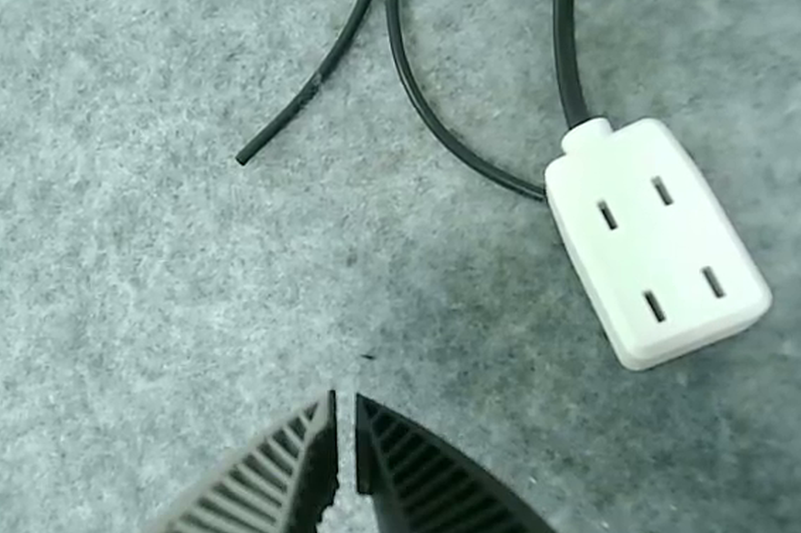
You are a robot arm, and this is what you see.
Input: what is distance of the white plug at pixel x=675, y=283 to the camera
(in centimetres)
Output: 12.9 cm
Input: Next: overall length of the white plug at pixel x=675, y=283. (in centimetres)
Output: 5.8 cm
